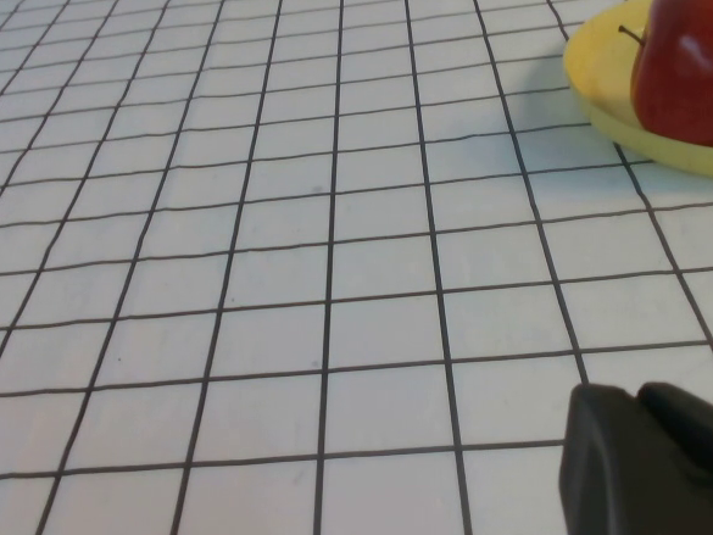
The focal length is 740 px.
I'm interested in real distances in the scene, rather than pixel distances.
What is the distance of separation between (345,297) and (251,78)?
228 millimetres

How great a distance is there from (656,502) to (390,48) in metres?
0.454

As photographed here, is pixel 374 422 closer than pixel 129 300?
Yes

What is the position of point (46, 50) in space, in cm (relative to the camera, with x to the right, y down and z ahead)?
(-23.6, -16.5, 56.9)

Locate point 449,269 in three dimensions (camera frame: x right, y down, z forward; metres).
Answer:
(0.041, 0.001, 0.330)

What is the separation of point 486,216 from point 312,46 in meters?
0.226

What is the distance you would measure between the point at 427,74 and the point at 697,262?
0.706ft

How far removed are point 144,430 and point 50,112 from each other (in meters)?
0.292

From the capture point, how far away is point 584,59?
1.421 ft

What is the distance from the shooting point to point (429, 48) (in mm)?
492

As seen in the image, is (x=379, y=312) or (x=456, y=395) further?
(x=379, y=312)

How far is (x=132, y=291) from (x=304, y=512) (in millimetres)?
148

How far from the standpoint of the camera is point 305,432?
273 millimetres

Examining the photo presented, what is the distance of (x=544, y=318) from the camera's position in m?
0.301

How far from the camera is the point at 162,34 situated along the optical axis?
22.28 inches

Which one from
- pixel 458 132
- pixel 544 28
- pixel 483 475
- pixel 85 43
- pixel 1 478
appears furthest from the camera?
pixel 85 43

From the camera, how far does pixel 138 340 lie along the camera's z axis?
32.0 cm

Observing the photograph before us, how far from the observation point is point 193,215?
0.385 meters

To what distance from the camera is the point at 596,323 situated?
0.296 meters

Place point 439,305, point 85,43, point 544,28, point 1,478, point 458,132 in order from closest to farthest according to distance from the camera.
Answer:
point 1,478 < point 439,305 < point 458,132 < point 544,28 < point 85,43

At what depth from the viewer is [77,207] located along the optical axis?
1.321 feet

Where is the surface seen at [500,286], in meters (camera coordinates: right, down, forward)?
(0.061, 0.008, 0.318)

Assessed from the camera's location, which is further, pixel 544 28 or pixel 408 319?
pixel 544 28
